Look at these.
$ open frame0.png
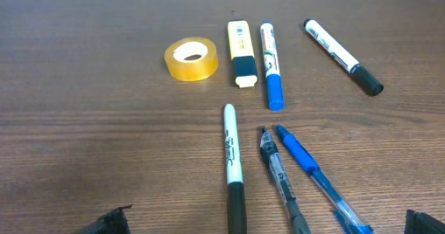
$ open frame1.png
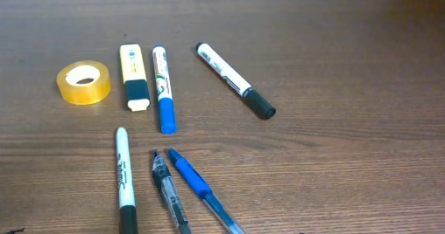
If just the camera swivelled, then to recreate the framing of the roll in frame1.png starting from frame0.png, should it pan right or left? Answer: right
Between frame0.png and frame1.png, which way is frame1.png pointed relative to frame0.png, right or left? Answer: right
